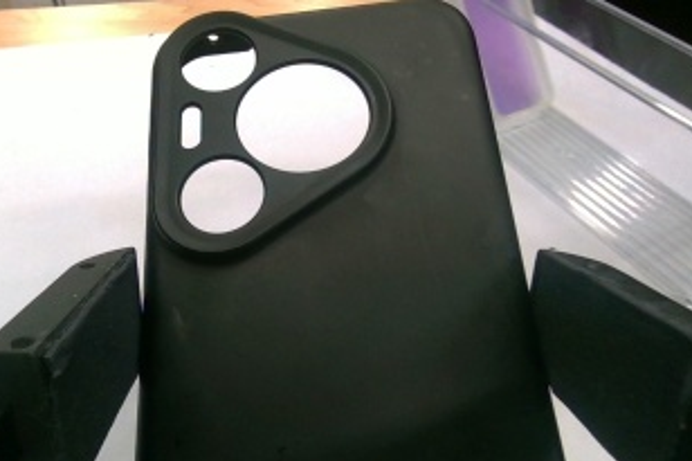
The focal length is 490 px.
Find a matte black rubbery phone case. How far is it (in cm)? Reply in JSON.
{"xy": [347, 417], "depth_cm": 7.5}
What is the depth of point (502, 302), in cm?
8.1
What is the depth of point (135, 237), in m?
0.23
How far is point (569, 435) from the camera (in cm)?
19.4
